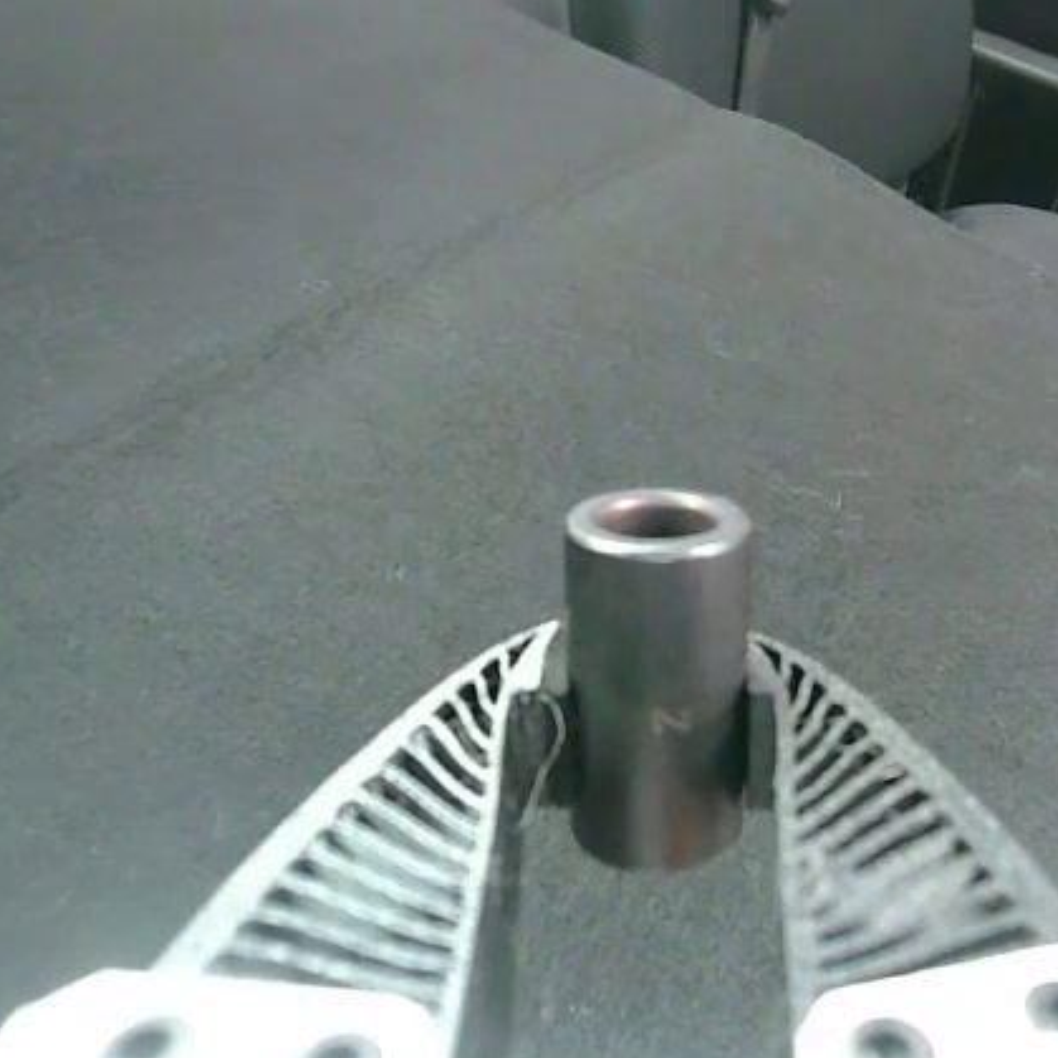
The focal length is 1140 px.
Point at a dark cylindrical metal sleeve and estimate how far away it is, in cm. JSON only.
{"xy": [655, 556], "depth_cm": 11.2}
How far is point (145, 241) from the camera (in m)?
0.384
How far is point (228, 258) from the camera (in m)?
0.385
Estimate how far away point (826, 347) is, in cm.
40.9
